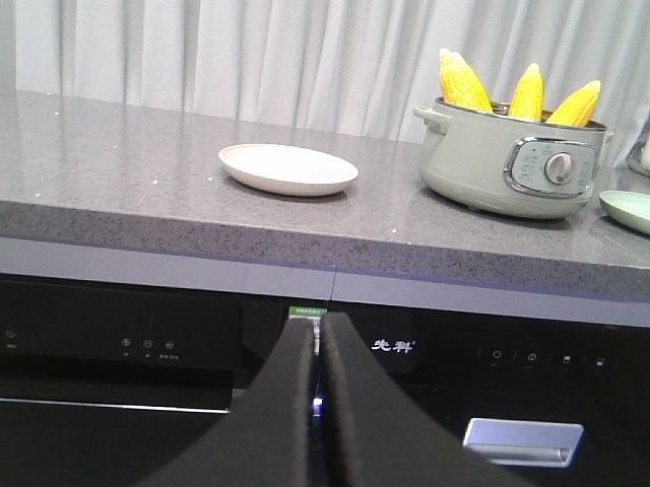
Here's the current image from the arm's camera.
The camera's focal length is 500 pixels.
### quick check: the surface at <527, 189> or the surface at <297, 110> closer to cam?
The surface at <527, 189> is nearer.

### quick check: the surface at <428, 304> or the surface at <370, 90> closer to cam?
The surface at <428, 304> is nearer.

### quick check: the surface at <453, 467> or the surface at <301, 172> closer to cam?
The surface at <453, 467> is nearer.

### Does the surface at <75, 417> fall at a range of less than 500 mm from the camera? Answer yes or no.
no

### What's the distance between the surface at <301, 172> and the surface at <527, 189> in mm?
About 310 mm, straight-line.

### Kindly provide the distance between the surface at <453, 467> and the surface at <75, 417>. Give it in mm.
Roughly 655 mm in a straight line.

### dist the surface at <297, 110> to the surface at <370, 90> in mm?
I'd say 171 mm.

